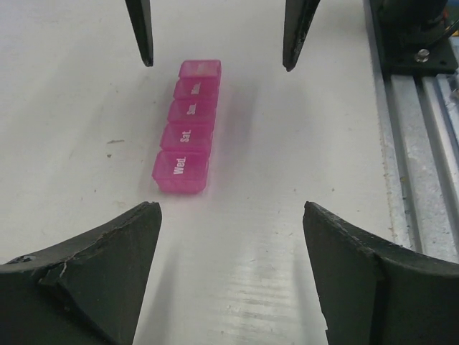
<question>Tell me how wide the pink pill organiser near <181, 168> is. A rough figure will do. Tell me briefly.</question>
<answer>The pink pill organiser near <181, 168>: about 4 centimeters.</answer>
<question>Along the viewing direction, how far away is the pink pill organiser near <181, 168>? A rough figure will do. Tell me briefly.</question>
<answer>21 centimeters, roughly.</answer>
